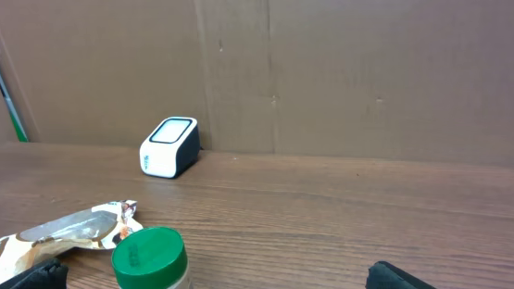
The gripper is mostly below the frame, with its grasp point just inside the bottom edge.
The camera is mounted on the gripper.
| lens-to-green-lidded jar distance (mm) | 264 |
